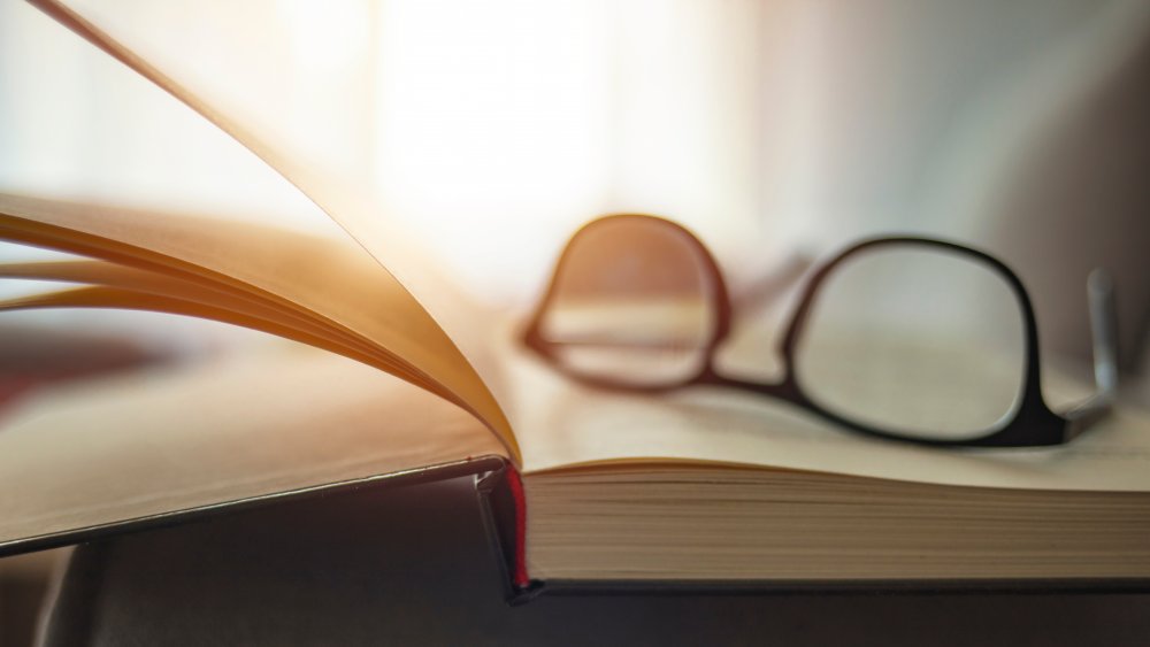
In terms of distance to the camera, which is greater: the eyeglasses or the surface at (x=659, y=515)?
eyeglasses
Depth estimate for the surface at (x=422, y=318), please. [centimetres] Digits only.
15.5
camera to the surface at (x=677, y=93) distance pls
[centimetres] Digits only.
32.0
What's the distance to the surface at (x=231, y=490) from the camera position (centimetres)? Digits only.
14.6
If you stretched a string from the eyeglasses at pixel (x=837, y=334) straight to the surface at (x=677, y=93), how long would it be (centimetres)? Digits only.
10.0
